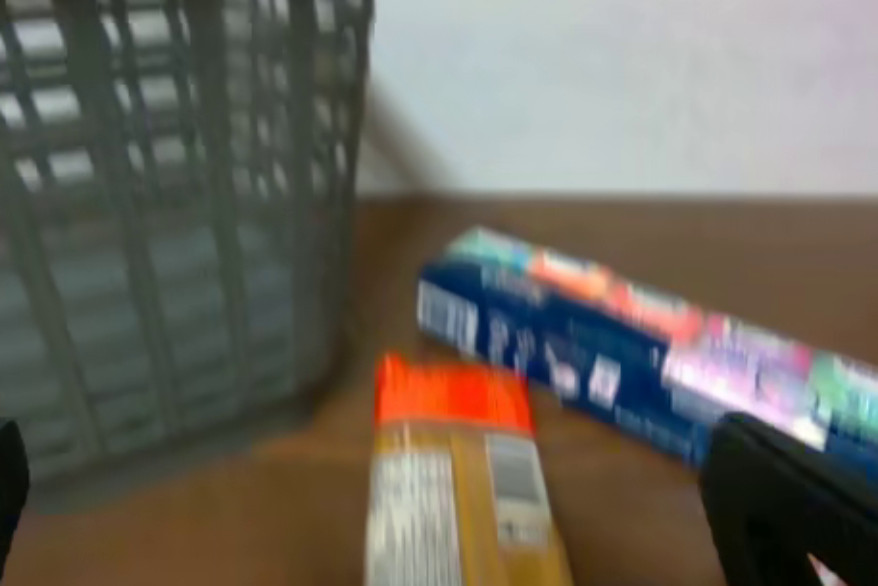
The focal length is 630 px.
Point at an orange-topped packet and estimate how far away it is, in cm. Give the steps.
Position in the image: (460, 469)
Edges: (371, 471), (542, 471)
Size in the image = 542 - 371 = 171 px
Actual size ≈ 8.2 cm
Distance from the camera = focal length · actual size / size in the image = 630 · 8.2 / 171 = 30.2 cm
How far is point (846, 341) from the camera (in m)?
0.421
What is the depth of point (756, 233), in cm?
55.7
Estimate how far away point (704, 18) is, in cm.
54.8
